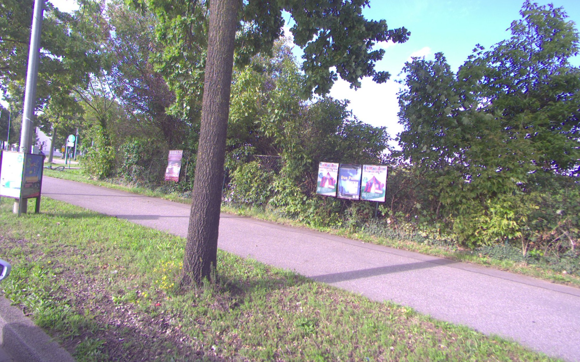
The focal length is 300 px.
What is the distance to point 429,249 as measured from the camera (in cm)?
649

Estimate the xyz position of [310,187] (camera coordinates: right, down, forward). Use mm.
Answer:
(632, -51, 10005)

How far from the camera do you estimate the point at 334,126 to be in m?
8.25

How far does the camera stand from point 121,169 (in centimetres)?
1345

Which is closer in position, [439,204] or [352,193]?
[439,204]

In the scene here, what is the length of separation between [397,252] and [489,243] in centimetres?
189

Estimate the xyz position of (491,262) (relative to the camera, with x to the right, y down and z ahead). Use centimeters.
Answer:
(396, 140, 589)

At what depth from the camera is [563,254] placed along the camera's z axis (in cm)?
573

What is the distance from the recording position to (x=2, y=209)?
20.9 ft

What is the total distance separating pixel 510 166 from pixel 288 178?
218 inches

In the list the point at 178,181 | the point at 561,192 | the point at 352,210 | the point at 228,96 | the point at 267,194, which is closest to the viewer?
the point at 228,96

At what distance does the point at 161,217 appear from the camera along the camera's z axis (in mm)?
7472

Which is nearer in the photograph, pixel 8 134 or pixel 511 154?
pixel 511 154

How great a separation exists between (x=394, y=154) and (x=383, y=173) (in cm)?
66

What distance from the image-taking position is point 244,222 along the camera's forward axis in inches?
315

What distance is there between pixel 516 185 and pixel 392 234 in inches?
103

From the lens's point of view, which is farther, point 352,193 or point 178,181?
point 178,181

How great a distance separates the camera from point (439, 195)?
6.81m

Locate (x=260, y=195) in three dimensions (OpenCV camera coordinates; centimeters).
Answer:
(-96, 19, 929)

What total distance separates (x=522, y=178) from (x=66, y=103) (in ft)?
40.5

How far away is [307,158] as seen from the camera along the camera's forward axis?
26.6 ft

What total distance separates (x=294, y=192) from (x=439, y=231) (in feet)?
12.4

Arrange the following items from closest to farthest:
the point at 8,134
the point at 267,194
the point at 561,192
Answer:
the point at 561,192, the point at 267,194, the point at 8,134
